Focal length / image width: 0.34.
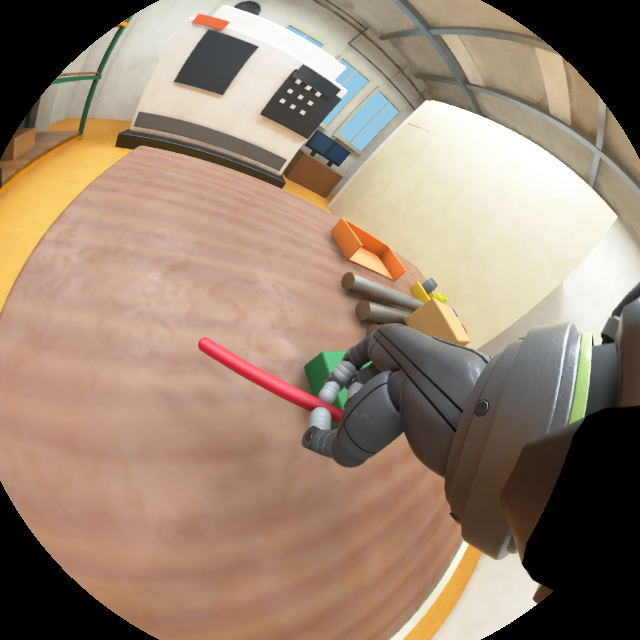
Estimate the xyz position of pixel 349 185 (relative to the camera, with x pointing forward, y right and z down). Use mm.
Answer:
(3701, 588, -2680)

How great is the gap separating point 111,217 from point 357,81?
583.1 centimetres

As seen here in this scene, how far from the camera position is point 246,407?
0.176m

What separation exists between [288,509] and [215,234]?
1.154 feet

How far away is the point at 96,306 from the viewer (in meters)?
0.123

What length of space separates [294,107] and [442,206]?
7.955 feet

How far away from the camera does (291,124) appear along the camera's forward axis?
6.954 ft

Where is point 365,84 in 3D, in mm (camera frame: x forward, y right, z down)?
(2692, 1032, -5340)

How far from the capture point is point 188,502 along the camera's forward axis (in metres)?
0.096

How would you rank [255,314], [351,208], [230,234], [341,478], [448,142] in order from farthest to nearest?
[351,208], [448,142], [230,234], [255,314], [341,478]

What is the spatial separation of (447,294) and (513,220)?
129.1 cm

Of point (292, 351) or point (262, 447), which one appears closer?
point (262, 447)

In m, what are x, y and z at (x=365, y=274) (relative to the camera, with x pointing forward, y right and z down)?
(0.541, 0.118, -0.118)

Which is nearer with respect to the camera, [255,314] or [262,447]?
[262,447]

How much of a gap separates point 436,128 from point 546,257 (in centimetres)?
273.1

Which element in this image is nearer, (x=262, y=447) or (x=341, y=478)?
(x=262, y=447)

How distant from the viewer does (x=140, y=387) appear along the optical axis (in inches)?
4.88

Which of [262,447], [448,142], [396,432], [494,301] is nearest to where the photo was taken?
[396,432]

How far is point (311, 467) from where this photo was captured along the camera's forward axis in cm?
17.4

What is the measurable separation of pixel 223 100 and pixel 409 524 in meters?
3.675

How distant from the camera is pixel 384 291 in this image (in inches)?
18.21

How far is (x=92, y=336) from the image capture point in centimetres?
11.0

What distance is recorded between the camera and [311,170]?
389.2cm
